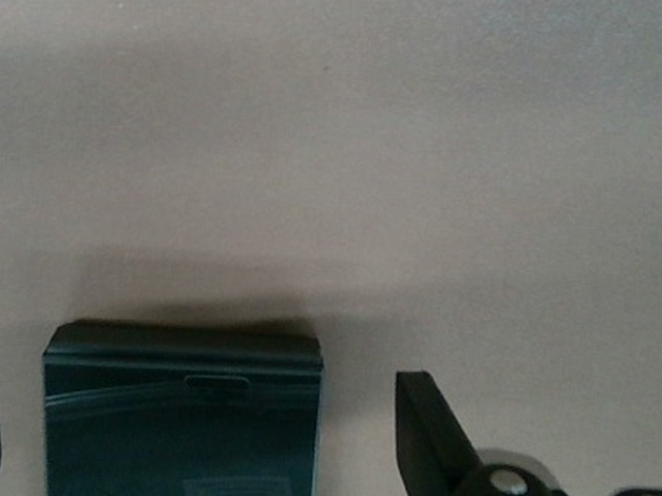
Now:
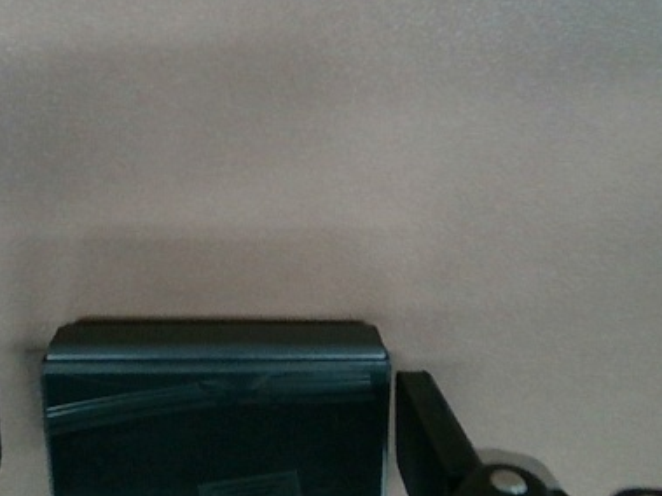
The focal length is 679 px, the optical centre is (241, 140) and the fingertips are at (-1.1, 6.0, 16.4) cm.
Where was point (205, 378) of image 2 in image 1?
[193, 376]
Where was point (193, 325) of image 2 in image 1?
[180, 331]
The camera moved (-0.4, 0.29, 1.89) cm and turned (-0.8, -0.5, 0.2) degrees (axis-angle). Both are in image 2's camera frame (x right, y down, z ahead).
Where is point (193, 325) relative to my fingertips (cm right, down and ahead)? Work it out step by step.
In image 1: (180, 331)
Lens distortion: small
Corrected for the turn = (180, 331) rotated by (0.8, 0.5, -0.2) degrees = (187, 321)
Shift in x = 187 − 193 = -6 px, too small to triangulate
Estimated depth ≈ 14.7 cm
Right of the camera = (x − centre x) × depth ÷ focal length = (193 − 241) × 14.7 ÷ 679 = -1.0 cm
Down from the camera = (y − centre y) × depth ÷ focal length = (325 − 140) × 14.7 ÷ 679 = 4.0 cm
From the fingertips = (right, down, depth) − fingertips = (-1.0, 4.0, 14.7) − (-1.1, 6.0, 16.4) = (0.1, -2.0, -1.7) cm
Would closing now pinch that exact spot? no
